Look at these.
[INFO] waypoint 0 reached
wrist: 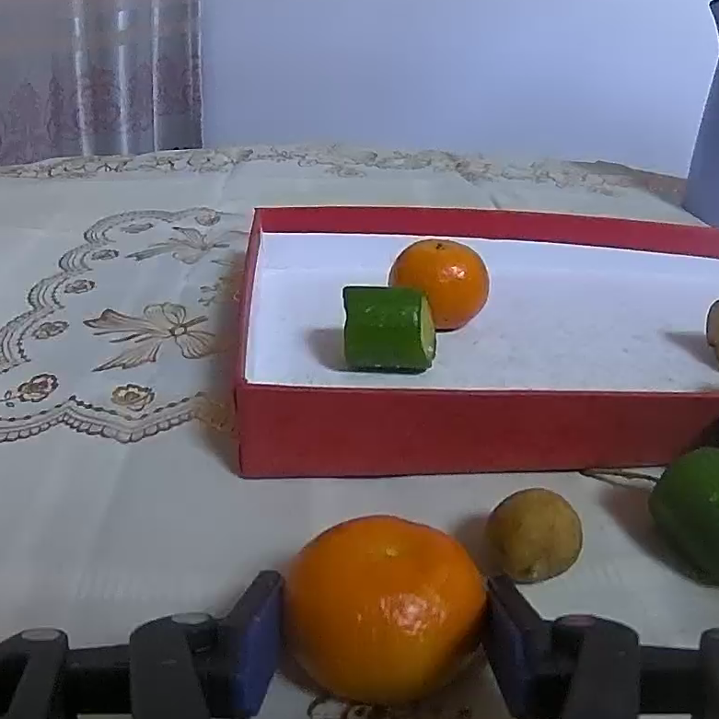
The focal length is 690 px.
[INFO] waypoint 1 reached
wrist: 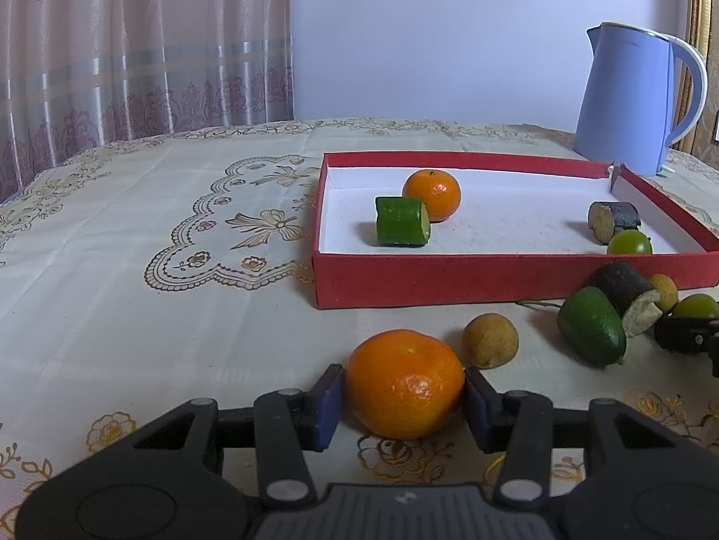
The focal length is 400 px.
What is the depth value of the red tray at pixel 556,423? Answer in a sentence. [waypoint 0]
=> That's 21.3 cm.
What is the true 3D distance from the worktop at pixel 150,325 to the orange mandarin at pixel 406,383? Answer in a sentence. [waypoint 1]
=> That's roughly 15.6 cm.
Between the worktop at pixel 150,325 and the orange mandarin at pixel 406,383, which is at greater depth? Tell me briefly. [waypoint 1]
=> The worktop.
